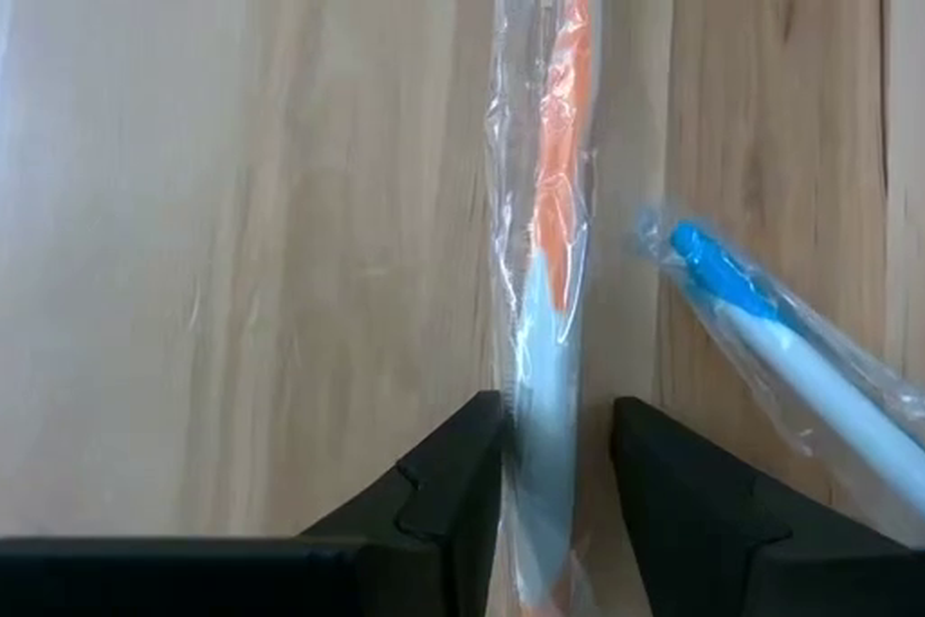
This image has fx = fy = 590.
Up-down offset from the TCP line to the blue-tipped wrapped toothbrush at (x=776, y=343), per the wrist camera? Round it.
Up by 2 cm
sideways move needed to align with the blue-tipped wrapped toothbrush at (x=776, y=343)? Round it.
Right by 4 cm
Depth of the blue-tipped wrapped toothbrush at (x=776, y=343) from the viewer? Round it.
Approx. 10 cm
